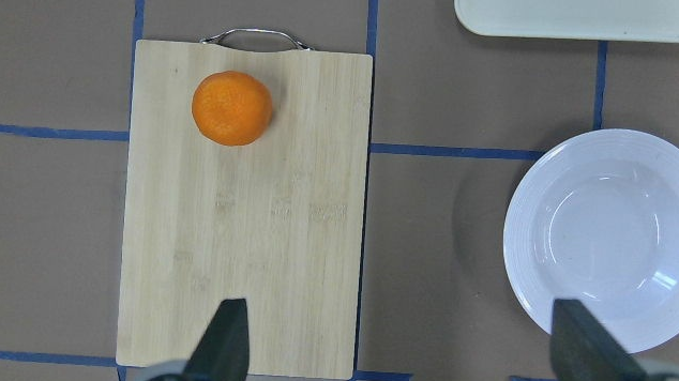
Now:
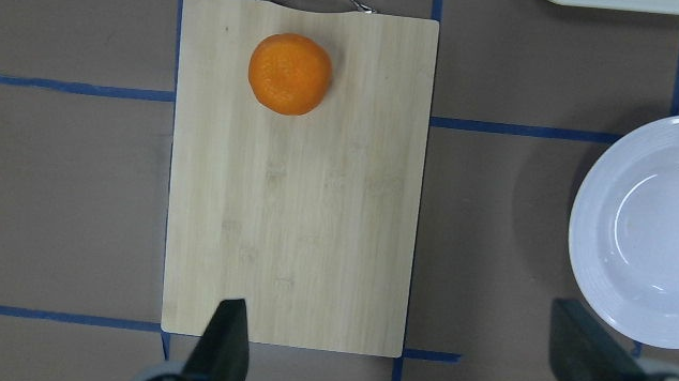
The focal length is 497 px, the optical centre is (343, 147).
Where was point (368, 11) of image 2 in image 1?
[307, 48]
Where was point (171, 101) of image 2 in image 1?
[126, 140]
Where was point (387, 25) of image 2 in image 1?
[323, 60]
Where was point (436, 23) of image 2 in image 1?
[369, 57]
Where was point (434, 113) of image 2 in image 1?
[373, 140]
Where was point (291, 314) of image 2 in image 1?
hidden
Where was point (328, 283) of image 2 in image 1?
[279, 308]
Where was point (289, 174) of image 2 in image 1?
[238, 204]
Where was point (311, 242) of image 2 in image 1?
[261, 268]
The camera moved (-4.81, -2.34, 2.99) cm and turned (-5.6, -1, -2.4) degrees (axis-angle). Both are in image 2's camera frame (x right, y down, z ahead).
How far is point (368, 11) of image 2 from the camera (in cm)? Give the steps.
Match in image 1: (307, 48)
Lens distortion: small
Corrected for the turn = (307, 48) rotated by (5.6, 1, 2.4) degrees = (320, -5)
Shift in x = 320 - 368 = -48 px
Pixels from centre = 320 - 343 = -23 px
Depth = (focal length · move right - pixels from centre · move ahead) / shift = (497 · (-4.81) - (-23) · 2.99) / (-48) = (-2390.57 - (-68.77)) / (-48) = -2321.8 / (-48) = 48.4 cm
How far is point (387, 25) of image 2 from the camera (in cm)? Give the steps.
Match in image 1: (323, 60)
Lens distortion: small
Corrected for the turn = (323, 60) rotated by (5.6, 1, 2.4) degrees = (336, 8)
Shift in x = 336 - 387 = -51 px
Pixels from centre = 336 - 343 = -7 px
Depth = (focal length · move right - pixels from centre · move ahead) / shift = (497 · (-4.81) - (-7) · 2.99) / (-51) = (-2390.57 - (-20.93)) / (-51) = -2369.64 / (-51) = 46.5 cm
